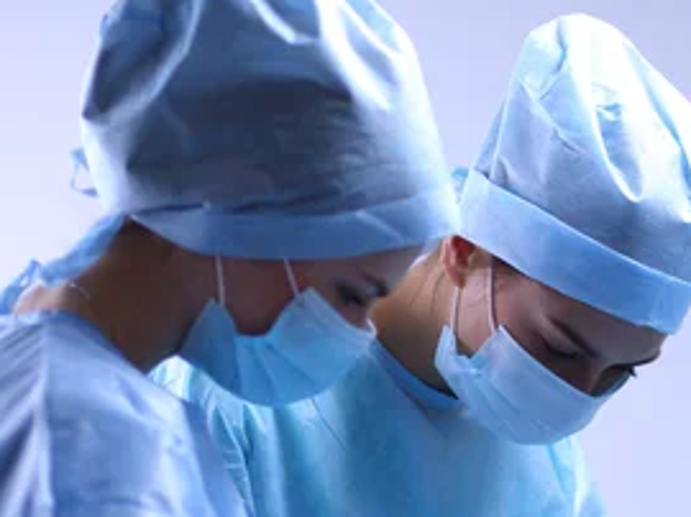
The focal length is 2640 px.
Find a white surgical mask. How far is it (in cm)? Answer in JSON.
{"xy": [280, 349], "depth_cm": 181.6}
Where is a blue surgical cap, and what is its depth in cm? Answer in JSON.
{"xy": [600, 177], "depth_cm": 204.0}
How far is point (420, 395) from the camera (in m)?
2.145
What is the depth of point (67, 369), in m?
1.671
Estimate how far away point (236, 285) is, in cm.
177.3
